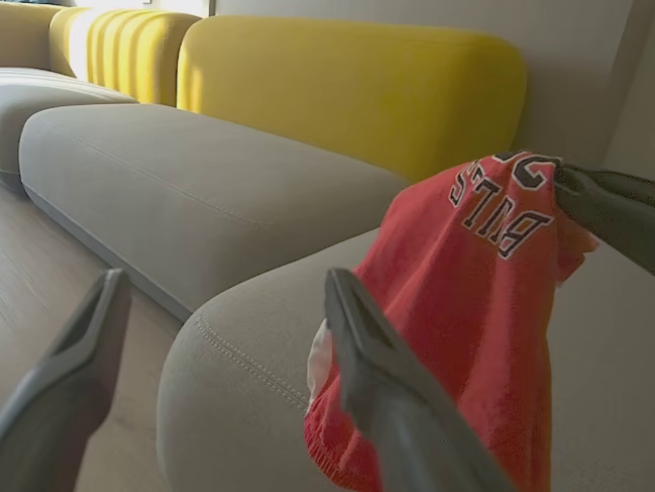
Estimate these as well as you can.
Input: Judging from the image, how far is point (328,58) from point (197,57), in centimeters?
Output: ~62.2 cm
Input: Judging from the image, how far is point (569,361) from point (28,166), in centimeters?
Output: ~154.0 cm
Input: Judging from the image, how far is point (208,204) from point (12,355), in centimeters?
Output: ~51.6 cm
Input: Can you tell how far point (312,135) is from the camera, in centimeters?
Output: ~144.8 cm
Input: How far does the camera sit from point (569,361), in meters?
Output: ~0.532 m
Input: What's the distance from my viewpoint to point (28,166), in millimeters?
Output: ~1440 mm
